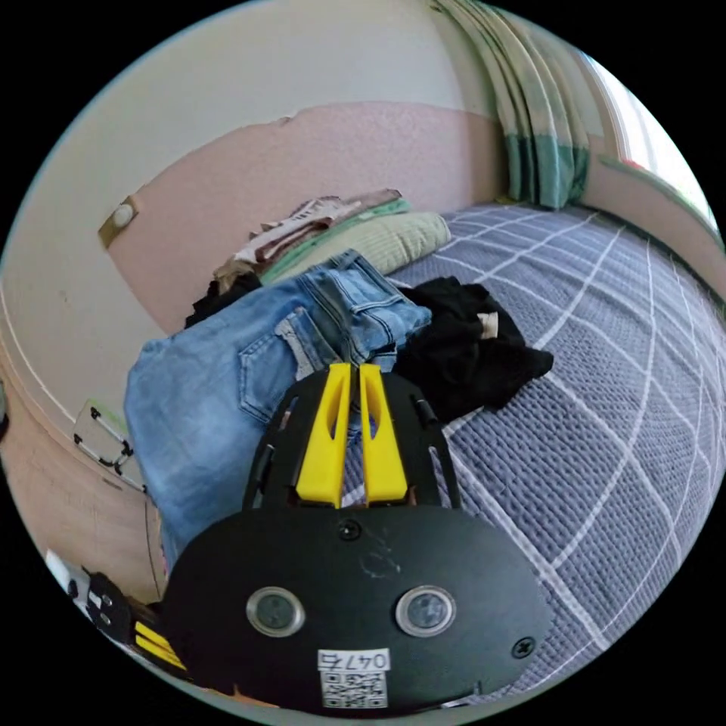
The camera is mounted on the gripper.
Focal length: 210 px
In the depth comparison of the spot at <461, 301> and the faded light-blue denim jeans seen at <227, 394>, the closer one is the faded light-blue denim jeans seen at <227, 394>.
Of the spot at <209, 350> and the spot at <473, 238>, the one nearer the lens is the spot at <209, 350>.
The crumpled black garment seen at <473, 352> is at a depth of 0.238 m.
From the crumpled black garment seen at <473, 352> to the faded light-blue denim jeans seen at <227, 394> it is 0.318 m.
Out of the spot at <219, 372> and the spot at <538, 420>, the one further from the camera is the spot at <219, 372>.
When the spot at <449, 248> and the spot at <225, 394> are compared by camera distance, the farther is the spot at <449, 248>.
